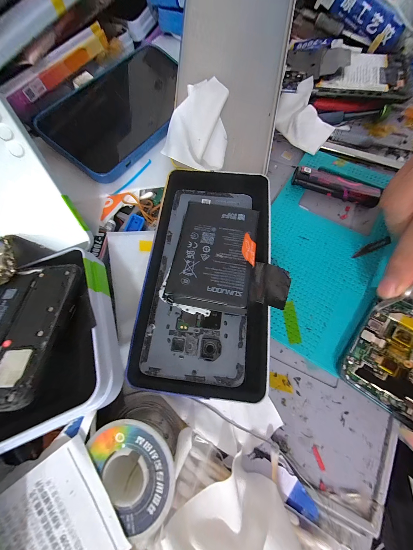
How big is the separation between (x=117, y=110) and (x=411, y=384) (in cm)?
61.6

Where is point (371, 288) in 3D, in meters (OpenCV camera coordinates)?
(0.135, 0.011, 0.149)

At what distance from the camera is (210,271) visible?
14.2 cm

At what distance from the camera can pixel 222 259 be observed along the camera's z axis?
0.475 feet

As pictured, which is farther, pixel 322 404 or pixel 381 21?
pixel 381 21

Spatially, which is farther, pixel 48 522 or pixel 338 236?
pixel 338 236

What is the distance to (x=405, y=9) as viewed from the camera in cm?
20.7

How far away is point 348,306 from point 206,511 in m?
0.16

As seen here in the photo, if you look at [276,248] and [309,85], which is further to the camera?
[309,85]

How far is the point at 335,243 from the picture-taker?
0.536 feet

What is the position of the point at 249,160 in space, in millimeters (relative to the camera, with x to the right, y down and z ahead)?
(45, -118, 189)

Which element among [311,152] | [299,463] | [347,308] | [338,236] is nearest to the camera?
[299,463]

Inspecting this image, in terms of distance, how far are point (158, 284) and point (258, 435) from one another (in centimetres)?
12.6

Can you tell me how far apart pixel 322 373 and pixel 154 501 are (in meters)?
0.13

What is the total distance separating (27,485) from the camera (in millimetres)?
93

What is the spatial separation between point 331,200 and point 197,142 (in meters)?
0.14

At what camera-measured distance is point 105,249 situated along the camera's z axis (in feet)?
0.52

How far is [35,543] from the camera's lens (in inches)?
3.45

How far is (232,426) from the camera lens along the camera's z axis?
12.3 centimetres

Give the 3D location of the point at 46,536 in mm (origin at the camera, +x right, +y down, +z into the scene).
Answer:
(-78, 128, 89)

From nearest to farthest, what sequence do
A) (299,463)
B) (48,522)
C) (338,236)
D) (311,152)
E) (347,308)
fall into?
(48,522) < (299,463) < (347,308) < (338,236) < (311,152)

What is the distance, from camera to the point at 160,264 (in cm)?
15.4

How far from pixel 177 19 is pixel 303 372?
374 mm
